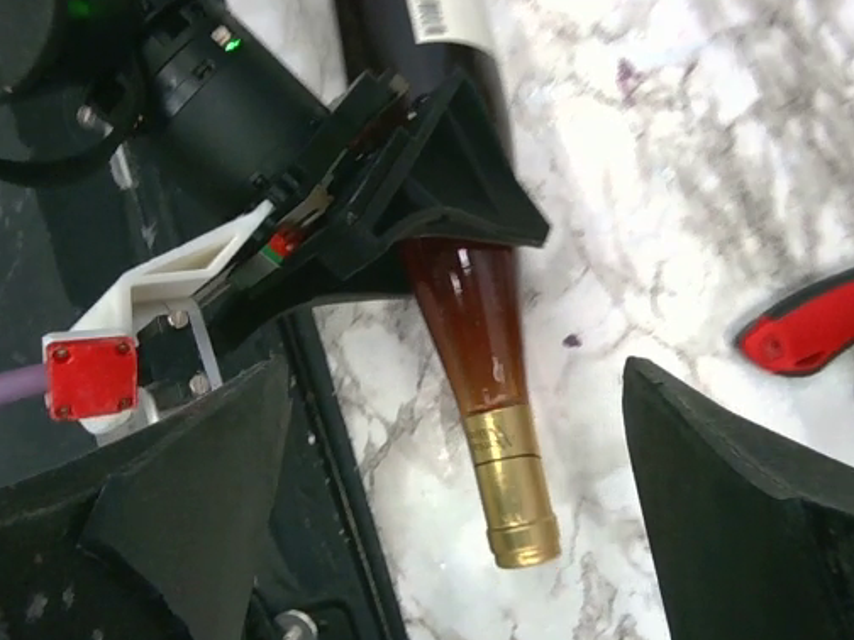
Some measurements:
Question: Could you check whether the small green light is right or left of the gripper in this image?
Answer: left

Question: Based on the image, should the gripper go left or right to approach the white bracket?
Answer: left

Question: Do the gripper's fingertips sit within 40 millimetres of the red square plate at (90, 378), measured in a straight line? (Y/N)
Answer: N

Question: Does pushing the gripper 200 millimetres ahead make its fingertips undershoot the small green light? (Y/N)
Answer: N

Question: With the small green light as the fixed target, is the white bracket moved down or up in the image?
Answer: up

